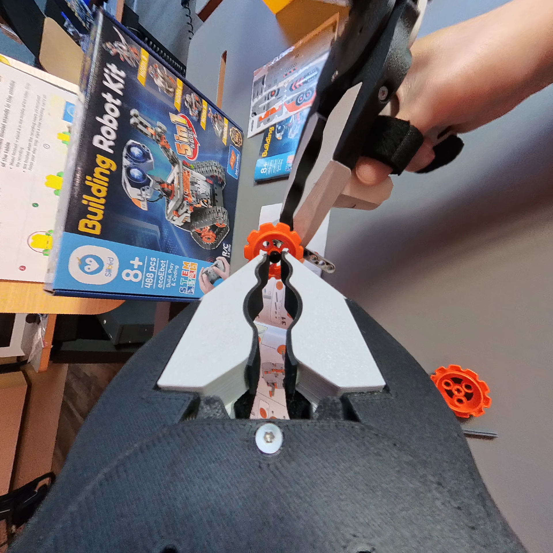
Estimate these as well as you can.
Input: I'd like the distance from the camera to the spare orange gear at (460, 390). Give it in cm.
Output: 19.5 cm
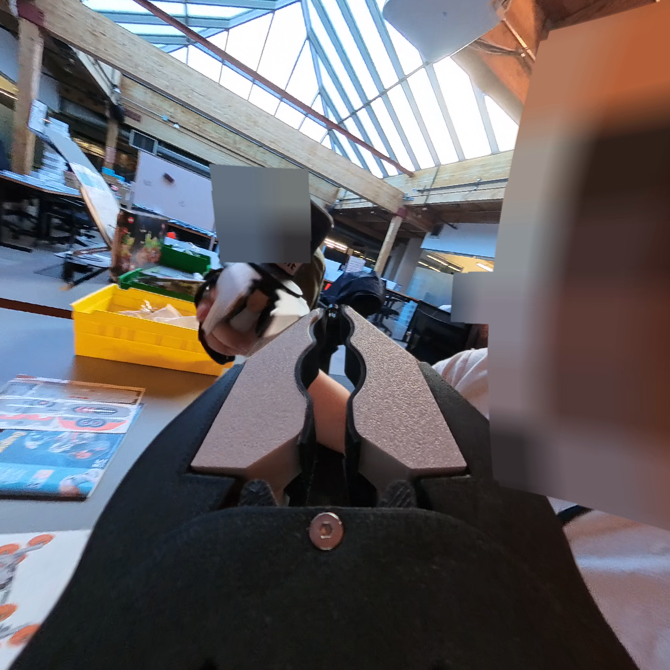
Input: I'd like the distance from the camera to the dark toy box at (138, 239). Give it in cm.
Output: 106.8 cm
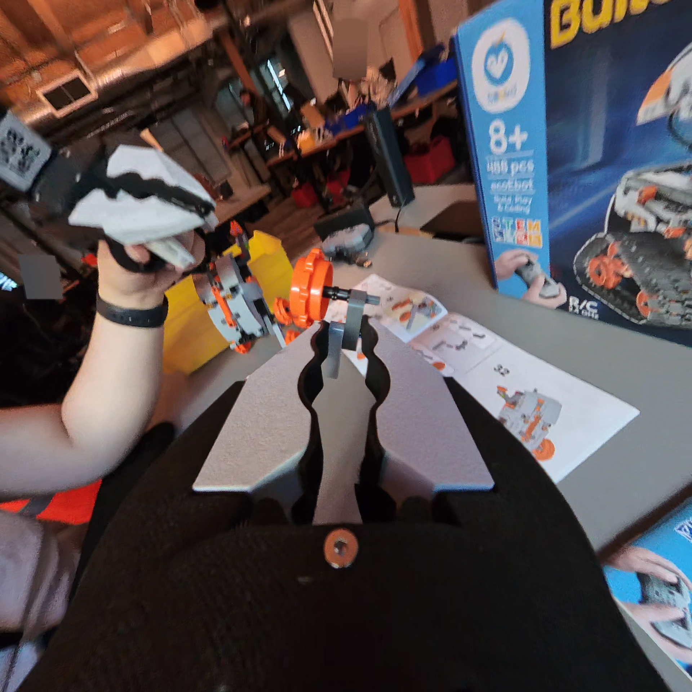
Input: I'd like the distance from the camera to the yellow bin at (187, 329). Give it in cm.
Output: 48.3 cm
